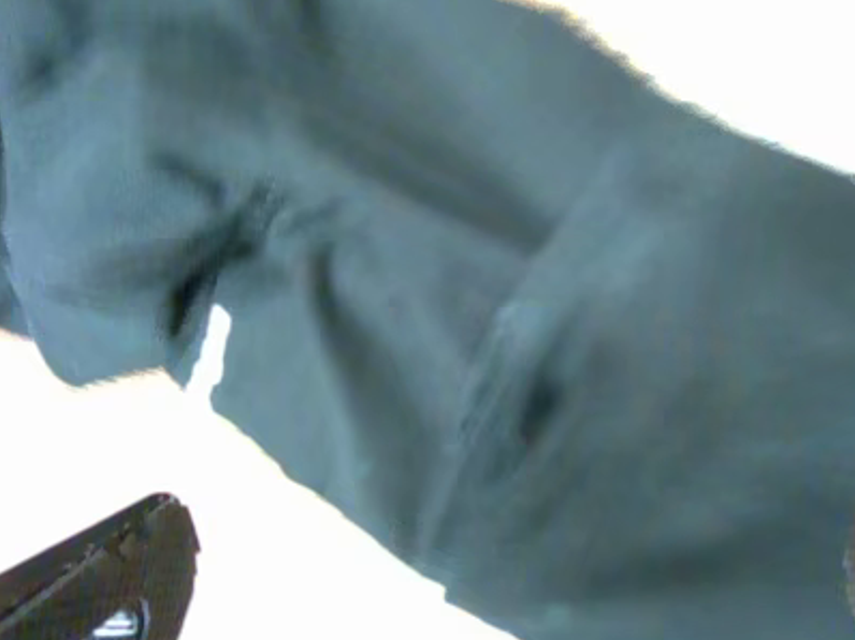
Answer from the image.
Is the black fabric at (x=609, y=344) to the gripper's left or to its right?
right
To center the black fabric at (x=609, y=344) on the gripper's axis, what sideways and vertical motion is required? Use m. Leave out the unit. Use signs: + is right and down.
(0.024, 0.027)
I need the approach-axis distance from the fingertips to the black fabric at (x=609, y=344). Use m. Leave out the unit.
0.099
